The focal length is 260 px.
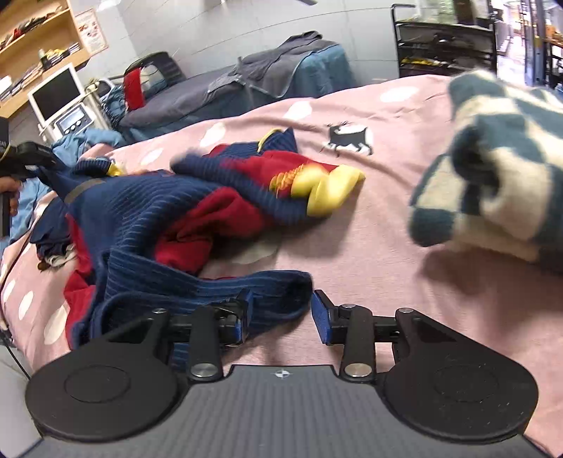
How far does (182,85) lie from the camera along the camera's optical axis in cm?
157.1

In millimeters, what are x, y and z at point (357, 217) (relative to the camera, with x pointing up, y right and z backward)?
(11, 73, -239)

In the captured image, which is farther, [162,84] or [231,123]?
[162,84]

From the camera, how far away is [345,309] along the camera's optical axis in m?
0.10

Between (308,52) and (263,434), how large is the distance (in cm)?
119.2

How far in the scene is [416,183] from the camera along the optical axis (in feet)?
0.78

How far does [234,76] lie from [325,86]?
37.5 centimetres

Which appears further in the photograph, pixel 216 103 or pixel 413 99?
pixel 216 103

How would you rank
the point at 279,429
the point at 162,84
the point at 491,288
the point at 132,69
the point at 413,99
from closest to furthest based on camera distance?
the point at 279,429 < the point at 491,288 < the point at 413,99 < the point at 132,69 < the point at 162,84

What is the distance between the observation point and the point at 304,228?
0.24 m

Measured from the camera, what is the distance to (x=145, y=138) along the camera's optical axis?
148.9 cm

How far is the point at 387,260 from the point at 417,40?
2.892ft

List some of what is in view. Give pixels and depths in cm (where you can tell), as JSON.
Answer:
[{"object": "grey bed", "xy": [229, 92], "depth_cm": 93.2}, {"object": "screen", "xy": [59, 102]}, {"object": "pink dotted bedspread", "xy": [369, 225], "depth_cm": 22.7}, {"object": "black cart", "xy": [443, 46], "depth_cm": 58.2}]

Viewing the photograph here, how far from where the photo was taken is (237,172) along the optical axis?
8.43 inches

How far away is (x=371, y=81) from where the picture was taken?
1272 millimetres

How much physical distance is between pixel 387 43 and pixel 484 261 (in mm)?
1418

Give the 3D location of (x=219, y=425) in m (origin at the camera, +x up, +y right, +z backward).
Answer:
(-0.037, -0.011, -0.039)

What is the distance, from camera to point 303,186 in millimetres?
206
